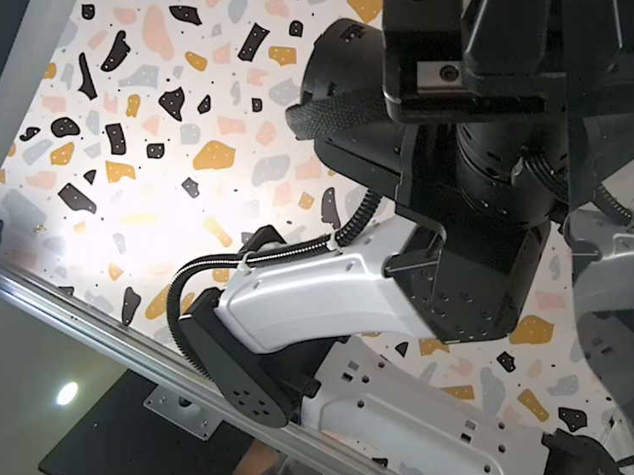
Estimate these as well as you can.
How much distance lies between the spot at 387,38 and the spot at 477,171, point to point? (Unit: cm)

8.1 cm

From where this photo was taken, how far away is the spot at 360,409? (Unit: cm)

46.2 cm

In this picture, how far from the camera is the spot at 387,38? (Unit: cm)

17.8 cm

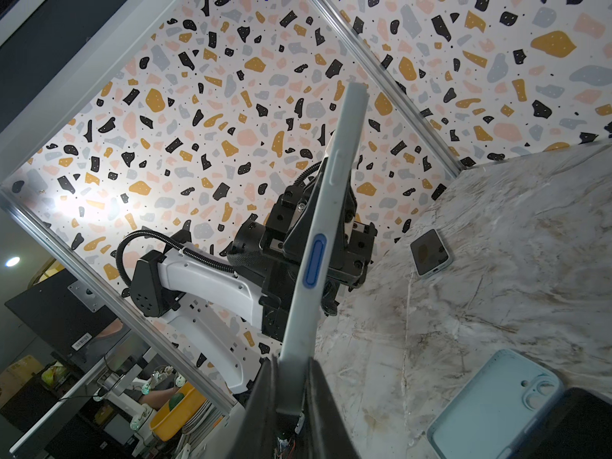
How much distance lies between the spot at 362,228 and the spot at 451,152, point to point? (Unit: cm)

73.8 cm

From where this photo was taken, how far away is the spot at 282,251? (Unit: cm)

22.3 cm

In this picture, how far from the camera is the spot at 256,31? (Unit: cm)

78.2 cm

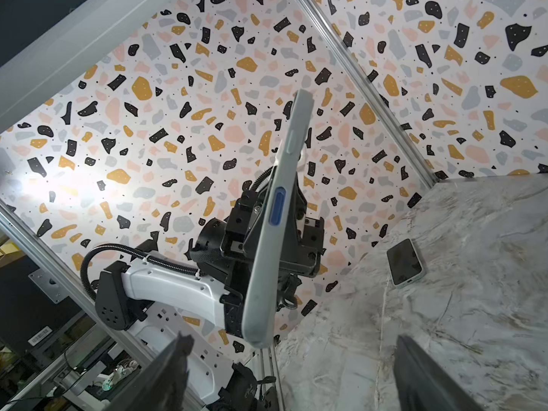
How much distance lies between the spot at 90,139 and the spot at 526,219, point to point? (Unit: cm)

108.9 cm

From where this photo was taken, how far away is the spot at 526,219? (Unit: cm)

44.7 cm

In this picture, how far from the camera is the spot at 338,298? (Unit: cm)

71.1 cm

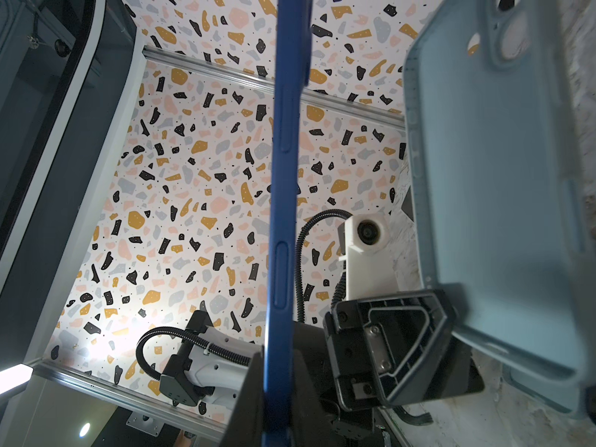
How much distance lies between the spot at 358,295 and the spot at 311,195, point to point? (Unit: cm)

63.6 cm

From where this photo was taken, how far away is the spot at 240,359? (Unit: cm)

31.6 cm

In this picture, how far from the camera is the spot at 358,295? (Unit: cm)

23.1 cm

